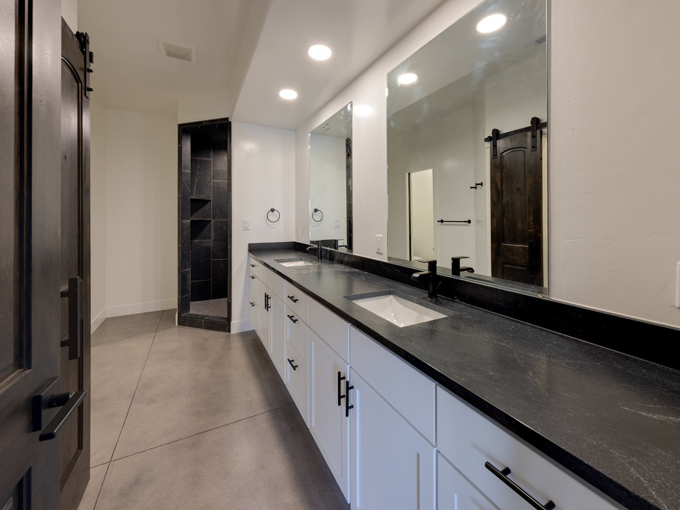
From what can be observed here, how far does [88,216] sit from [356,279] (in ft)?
4.64

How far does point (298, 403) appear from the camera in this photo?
1776 mm

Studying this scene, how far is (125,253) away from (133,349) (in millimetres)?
1609

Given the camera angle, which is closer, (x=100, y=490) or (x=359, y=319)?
(x=359, y=319)

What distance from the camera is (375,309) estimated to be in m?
1.54

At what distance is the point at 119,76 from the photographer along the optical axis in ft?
9.91

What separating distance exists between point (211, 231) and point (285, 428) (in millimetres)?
3202

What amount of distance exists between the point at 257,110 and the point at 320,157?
0.77m

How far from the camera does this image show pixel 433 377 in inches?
30.3

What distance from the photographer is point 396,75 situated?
1817mm

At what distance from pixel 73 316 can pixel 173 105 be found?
377 cm

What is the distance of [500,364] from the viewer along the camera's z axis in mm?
797

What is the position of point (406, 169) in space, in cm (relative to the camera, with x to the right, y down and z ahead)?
(39, -50, 181)

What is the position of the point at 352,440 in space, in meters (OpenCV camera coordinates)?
(0.05, 0.71, 1.17)

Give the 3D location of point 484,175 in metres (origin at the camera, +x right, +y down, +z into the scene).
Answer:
(0.62, -0.34, 1.33)

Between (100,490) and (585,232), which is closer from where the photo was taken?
(585,232)

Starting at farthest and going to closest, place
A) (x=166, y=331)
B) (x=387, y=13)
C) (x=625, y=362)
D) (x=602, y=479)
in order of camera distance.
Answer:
(x=166, y=331) > (x=387, y=13) > (x=625, y=362) > (x=602, y=479)

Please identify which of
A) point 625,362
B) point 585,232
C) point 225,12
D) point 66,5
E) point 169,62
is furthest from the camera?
point 169,62

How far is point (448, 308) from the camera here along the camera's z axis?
4.36 feet

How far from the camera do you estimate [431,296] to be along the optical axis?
149cm

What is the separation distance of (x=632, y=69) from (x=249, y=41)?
83.9 inches

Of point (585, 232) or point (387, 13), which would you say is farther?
point (387, 13)

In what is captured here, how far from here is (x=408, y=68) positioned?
1.72 meters
